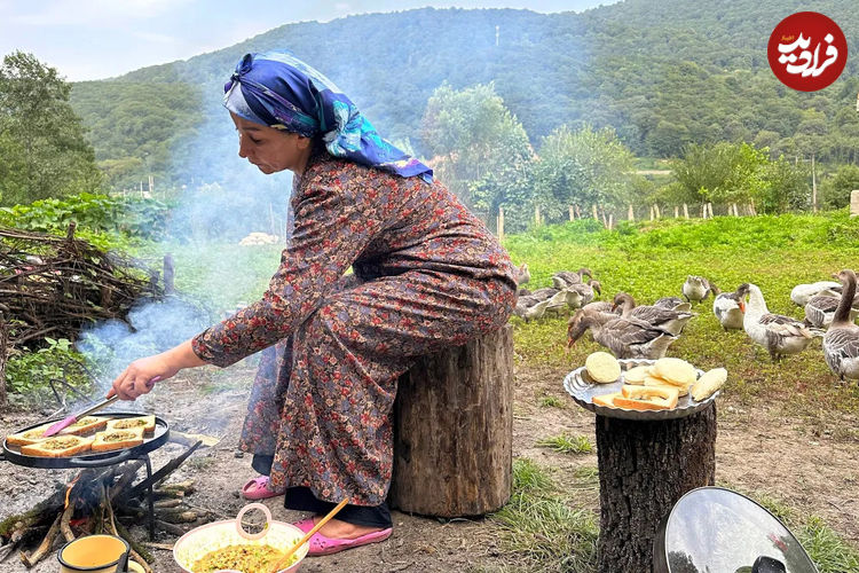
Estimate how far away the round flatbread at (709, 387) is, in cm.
216.2
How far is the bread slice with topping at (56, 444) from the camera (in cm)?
250.0
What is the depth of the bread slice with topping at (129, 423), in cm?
277.0
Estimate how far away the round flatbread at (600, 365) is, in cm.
244.1
